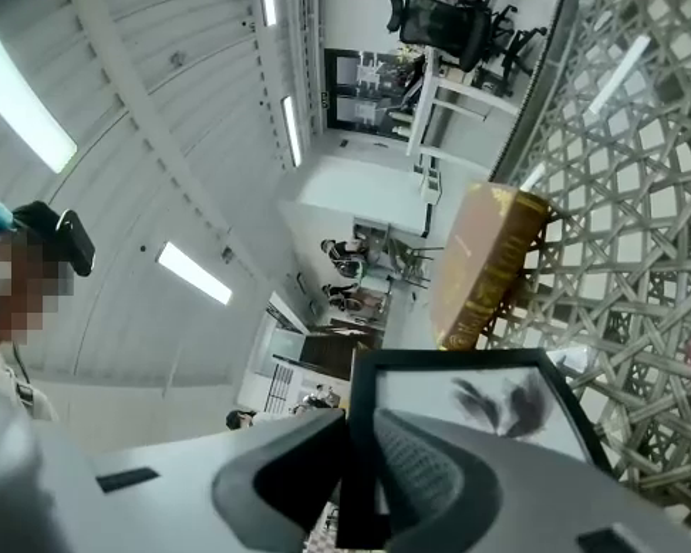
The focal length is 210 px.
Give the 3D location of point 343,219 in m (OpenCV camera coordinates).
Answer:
(-0.041, -0.988, 3.687)

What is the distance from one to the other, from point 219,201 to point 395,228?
2.637 m

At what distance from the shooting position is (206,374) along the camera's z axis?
9.025 feet

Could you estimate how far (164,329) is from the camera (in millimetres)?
1964

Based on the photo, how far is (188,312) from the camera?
2327 millimetres

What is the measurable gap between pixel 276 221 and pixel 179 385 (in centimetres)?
322.8

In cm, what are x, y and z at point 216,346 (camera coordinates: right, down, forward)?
(-201.8, 103.4, 295.4)

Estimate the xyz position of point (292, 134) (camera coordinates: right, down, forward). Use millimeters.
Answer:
(-804, -2124, 2910)

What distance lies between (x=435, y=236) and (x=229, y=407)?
451.4cm

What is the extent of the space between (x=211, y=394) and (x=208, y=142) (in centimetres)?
343.4

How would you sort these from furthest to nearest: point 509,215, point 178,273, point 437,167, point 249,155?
point 437,167 > point 249,155 > point 178,273 > point 509,215

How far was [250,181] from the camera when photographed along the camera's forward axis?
304.1cm

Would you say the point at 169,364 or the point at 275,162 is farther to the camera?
the point at 275,162

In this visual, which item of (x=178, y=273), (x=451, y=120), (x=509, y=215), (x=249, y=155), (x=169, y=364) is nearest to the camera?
(x=509, y=215)

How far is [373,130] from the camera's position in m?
4.559

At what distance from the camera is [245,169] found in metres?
2.831

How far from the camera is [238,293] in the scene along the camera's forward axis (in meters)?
3.356

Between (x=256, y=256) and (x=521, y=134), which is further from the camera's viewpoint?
(x=256, y=256)

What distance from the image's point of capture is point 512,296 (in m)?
0.211

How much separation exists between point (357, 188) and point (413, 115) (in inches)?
85.71

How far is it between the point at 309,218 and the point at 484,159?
2935 mm

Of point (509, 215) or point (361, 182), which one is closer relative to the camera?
point (509, 215)

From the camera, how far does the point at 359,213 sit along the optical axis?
11.427ft
